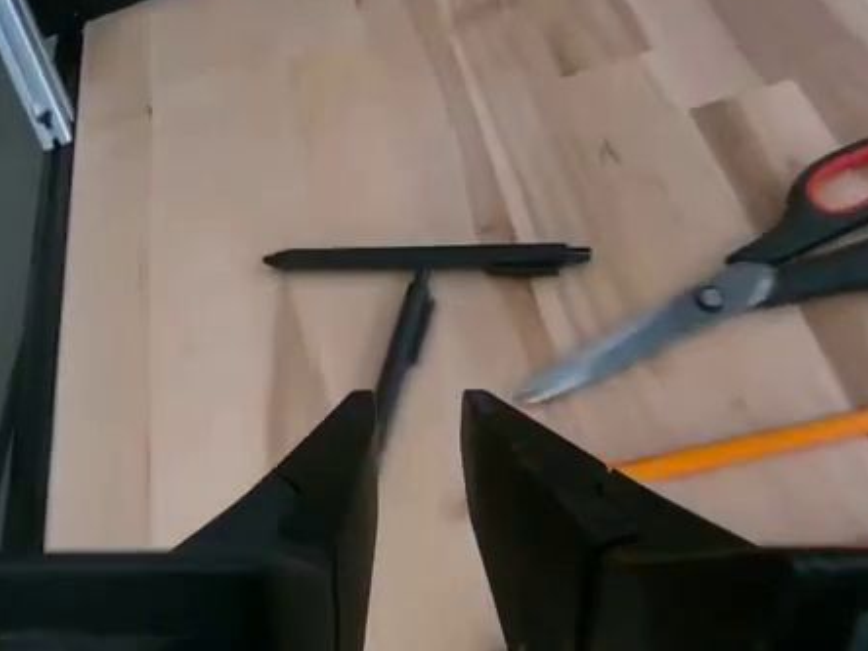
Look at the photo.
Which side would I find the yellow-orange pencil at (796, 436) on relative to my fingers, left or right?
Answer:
right
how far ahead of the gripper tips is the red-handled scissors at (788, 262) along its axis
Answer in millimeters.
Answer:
126
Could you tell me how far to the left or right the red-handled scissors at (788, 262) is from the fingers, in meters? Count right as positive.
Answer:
0.144
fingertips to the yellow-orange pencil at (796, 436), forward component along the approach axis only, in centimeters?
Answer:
8.5
